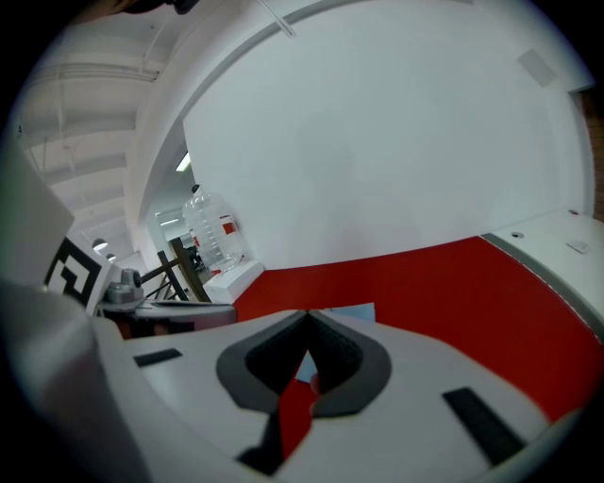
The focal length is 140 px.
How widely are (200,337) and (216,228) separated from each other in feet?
2.54

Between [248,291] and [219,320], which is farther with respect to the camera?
[248,291]

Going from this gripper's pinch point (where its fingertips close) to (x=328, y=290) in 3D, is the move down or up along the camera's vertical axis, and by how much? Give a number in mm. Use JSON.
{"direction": "down", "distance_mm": 132}

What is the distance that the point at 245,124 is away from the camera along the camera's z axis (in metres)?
0.60

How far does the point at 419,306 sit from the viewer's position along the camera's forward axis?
295 millimetres

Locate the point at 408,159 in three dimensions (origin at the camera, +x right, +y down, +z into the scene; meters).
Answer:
(0.394, -0.308, 0.431)

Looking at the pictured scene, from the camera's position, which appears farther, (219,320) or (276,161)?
(276,161)

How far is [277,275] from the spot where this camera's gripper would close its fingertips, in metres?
0.68

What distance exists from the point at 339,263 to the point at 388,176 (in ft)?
1.43

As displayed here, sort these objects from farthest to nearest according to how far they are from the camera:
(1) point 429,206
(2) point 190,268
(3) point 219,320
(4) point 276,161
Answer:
(2) point 190,268 > (4) point 276,161 > (1) point 429,206 > (3) point 219,320

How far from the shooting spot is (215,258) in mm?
709

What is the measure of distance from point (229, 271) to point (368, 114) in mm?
1019

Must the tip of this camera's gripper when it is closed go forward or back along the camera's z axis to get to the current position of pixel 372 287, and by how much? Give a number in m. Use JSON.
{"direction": "forward", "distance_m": 0.335}

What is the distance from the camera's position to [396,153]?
0.44m

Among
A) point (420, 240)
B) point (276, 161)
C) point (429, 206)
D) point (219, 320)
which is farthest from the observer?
point (276, 161)

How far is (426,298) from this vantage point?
30.5 cm

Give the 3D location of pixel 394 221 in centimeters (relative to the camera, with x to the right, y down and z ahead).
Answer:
(36.9, -8.0, 53.2)

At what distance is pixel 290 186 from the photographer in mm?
642

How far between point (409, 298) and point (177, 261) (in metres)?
2.34

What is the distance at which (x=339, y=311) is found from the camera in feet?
1.23

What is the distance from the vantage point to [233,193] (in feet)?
2.55

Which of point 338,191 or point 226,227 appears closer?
point 338,191

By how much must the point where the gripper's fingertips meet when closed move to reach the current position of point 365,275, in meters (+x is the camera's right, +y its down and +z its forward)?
(0.238, 0.082, 0.404)

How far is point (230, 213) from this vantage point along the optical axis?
2.742 feet

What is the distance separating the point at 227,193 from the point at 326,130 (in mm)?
655

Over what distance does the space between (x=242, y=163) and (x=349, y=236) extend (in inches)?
26.83

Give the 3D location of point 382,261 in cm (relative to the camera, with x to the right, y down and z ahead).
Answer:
(32.9, 9.0, 55.6)
